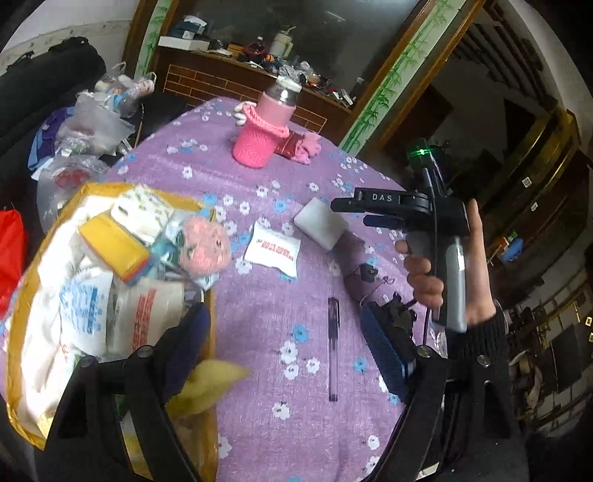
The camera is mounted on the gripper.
**Question:** Could you check if the spot at [474, 228] is closer to the camera than 7 centimeters?
**Answer:** No.

**Question:** camera to the spot at [179, 83] longer than camera to the spot at [341, 88]?
**Answer:** No.

**Question:** Check whether the spot at [234, 223] lies at a greater depth than the spot at [403, 361].
**Answer:** Yes.

**Question:** Which is farther from the spot the photo was taken from, the spot at [333, 302] or the spot at [169, 143]?
**Answer:** The farther one is the spot at [169, 143].

**Question:** Please determine how far apart the spot at [474, 228] and the spot at [341, 88] are.
**Answer:** Looks like 144.6 centimeters.

**Question:** In the actual world, the spot at [234, 223] is how far from the spot at [179, 83]?
**Answer:** roughly 122.1 centimeters

